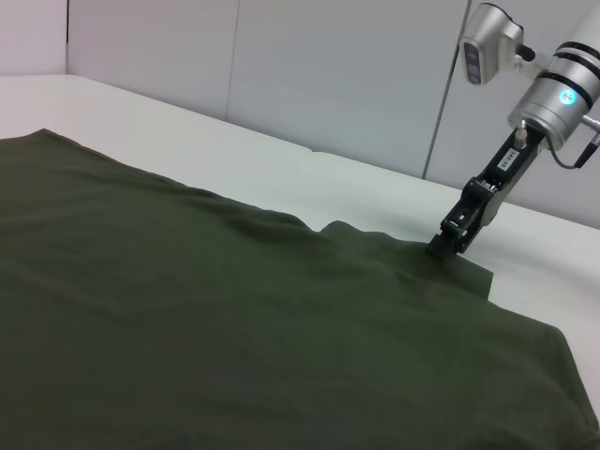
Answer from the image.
In this picture, how far from the camera is the spot at pixel (451,387)?
38 centimeters
Can you estimate how far the spot at pixel (259,35) is from the spot at pixel (192,184)?
40 centimeters
Which is at less depth: the spot at pixel (553,432) or the spot at pixel (141,82)?
the spot at pixel (553,432)
Estimate the camera's range to the spot at pixel (219,171).
75 centimeters
How much distance lies between the spot at pixel (538,237) and the spot at pixel (553,432), point to point?
41 centimeters
Using depth, how far is the spot at pixel (141,82) from the spot at pixel (451,387)?
91 centimeters
For this photo, is the spot at pixel (192,184) or the spot at pixel (259,35) closer to the camera?
the spot at pixel (192,184)
